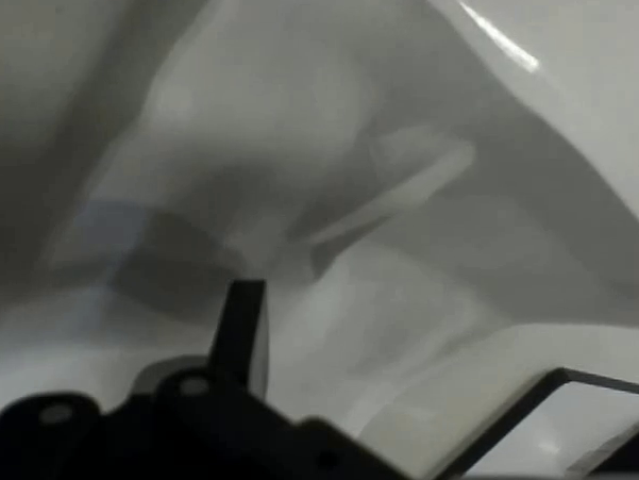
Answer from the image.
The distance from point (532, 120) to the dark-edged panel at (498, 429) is 13.1 cm.
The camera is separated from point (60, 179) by 13.5 cm.
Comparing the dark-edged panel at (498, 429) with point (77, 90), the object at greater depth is the dark-edged panel at (498, 429).
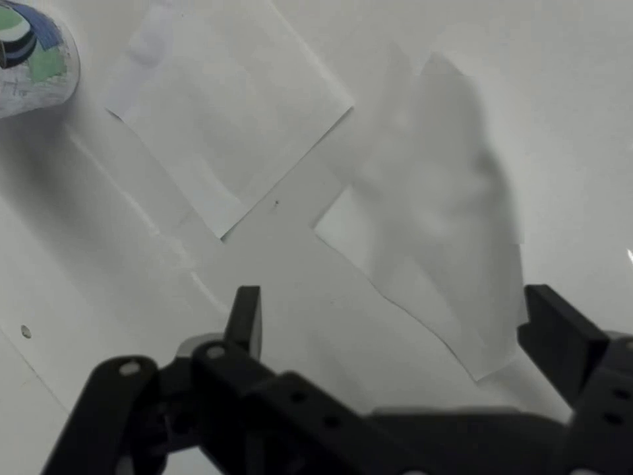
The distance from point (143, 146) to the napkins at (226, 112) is 7.1 cm.
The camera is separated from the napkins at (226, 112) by 28.5 cm.
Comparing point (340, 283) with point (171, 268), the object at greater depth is point (171, 268).
